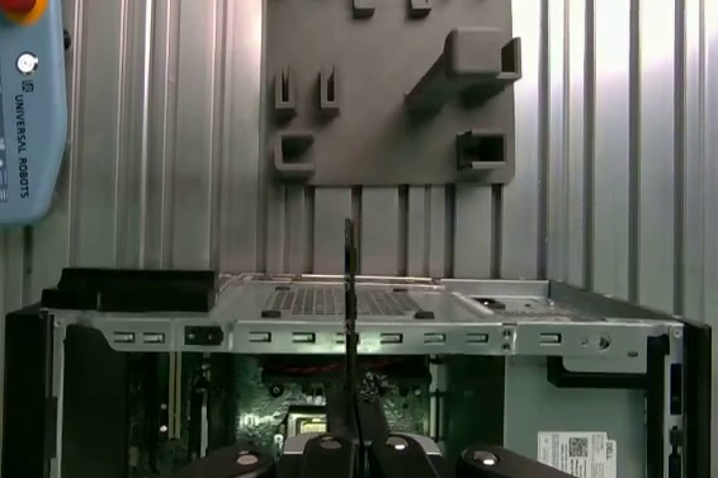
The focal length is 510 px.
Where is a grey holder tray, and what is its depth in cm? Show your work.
Position in the image: (393, 52)
Opposite edges: (267, 55), (519, 51)
Size in the image = √((519 - 267)² + (55 - 51)²) = 252 px
Actual size ≈ 20.2 cm
Depth = focal length × actual size / size in the image = 510 × 20.2 / 252 = 40.9 cm
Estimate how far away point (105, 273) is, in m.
0.287
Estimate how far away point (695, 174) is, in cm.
42.9
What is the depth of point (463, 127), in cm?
42.2
